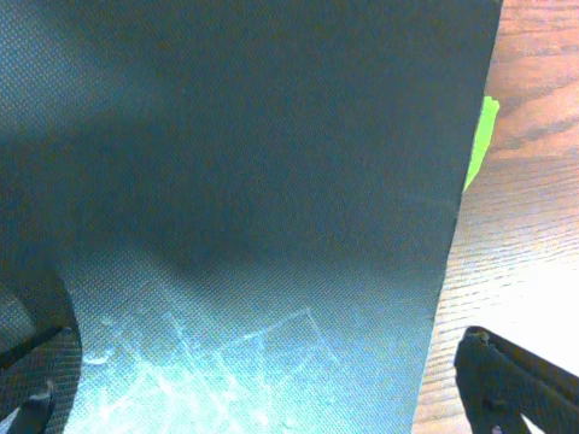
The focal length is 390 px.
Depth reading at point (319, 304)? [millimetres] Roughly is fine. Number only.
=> 122
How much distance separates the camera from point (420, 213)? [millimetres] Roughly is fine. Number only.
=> 131
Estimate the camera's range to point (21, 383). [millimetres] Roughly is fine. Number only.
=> 70
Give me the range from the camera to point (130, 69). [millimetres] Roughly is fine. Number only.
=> 92
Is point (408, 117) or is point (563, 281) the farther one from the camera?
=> point (563, 281)
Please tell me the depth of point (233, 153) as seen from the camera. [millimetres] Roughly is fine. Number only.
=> 105
